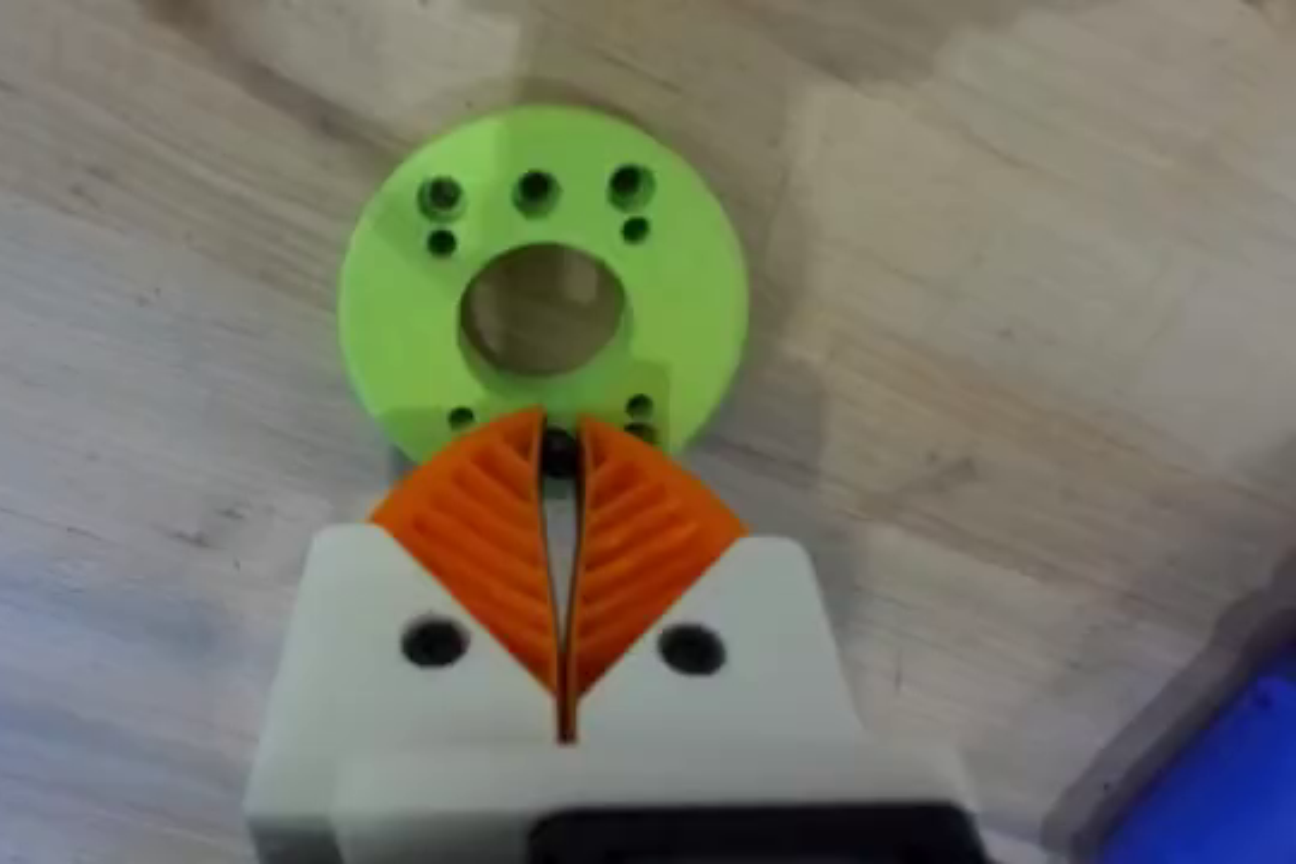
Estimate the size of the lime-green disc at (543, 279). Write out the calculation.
True span ≈ 9.2 cm
Edges: (340, 288), (746, 272)
Span in pixels = sqrt((746 - 340)^2 + (288 - 272)^2) = 406 px
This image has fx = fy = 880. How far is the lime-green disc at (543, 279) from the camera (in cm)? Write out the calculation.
Depth = focal length * true span / span in pixels = 880 * 9.2 / 406 = 19.9 cm
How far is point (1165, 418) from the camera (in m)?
0.23
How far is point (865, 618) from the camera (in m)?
0.25
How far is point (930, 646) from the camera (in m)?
0.26
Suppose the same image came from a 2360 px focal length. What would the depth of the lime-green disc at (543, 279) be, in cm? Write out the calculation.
Depth = focal length * true span / span in pixels = 2360 * 9.2 / 406 = 53.5 cm
